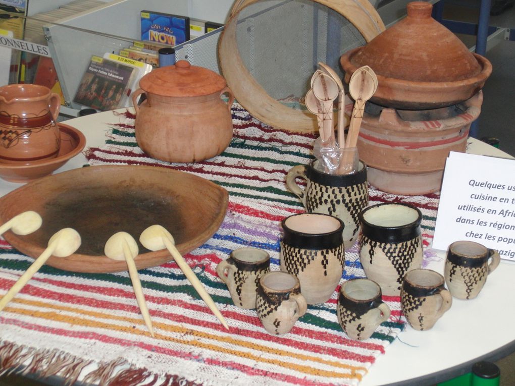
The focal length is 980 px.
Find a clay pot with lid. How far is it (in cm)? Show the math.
Location: (183, 113)
Opposite edges: (162, 67), (202, 160)
Size in the image = sqrt((202 - 162)**2 + (160 - 67)**2) = 101 px
Real size ~ 20.4 cm
Distance from the camera = focal length * real size / size in the image = 980 * 20.4 / 101 = 197.9 cm
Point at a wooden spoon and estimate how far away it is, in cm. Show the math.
Location: (168, 242)
Opposite edges: (149, 227), (228, 329)
Size in the image = sqrt((228 - 149)**2 + (329 - 227)**2) = 129 px
Real size ~ 21.3 cm
Distance from the camera = focal length * real size / size in the image = 980 * 21.3 / 129 = 161.8 cm
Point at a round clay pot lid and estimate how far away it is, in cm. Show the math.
Location: (182, 80)
Opposite edges: (139, 80), (225, 80)
Size in the image = 225 - 139 = 86 px
Real size ~ 17.1 cm
Distance from the camera = focal length * real size / size in the image = 980 * 17.1 / 86 = 194.9 cm
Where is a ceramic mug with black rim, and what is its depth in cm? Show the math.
Location: (390, 243)
Opposite edges: (387, 294), (392, 204)
Size in the image = sqrt((392 - 387)**2 + (294 - 204)**2) = 90 px
Real size ~ 14.6 cm
Distance from the camera = focal length * real size / size in the image = 980 * 14.6 / 90 = 159.0 cm
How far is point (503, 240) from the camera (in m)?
1.693
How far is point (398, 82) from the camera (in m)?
1.786
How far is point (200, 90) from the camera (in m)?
1.956
